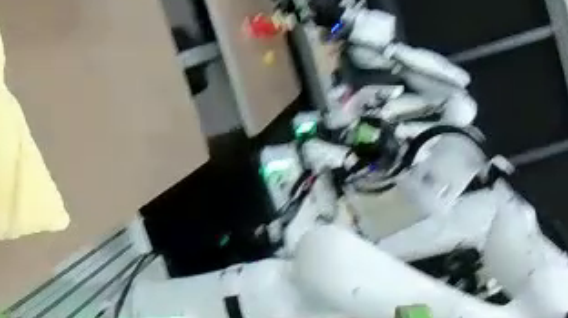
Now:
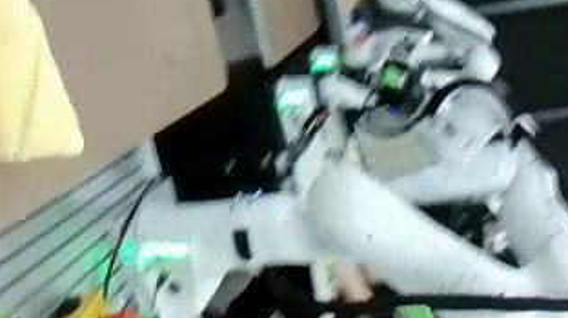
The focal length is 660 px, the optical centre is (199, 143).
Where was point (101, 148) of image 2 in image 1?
[89, 226]
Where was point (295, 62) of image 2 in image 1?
[279, 130]
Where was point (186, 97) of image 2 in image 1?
[169, 171]
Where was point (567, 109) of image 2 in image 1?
[553, 146]
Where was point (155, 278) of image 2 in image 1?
out of view
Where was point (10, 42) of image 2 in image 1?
out of view
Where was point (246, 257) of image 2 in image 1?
out of view
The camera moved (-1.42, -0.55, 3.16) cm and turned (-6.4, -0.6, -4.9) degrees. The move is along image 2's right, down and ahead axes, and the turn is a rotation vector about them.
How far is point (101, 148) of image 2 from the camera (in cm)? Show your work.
Same point in image 1: (89, 226)
Lens distortion: small
Corrected for the turn = (89, 226) rotated by (6.4, 0.6, 4.9) degrees = (93, 143)
Shift in x = 93 - 101 = -8 px, too small to triangulate
Depth ≈ 69.2 cm
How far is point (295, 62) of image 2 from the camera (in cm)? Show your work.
Same point in image 1: (279, 130)
Lens distortion: small
Corrected for the turn = (279, 130) rotated by (6.4, 0.6, 4.9) degrees = (291, 63)
Shift in x = 291 - 295 = -4 px, too small to triangulate
Depth ≈ 222.3 cm
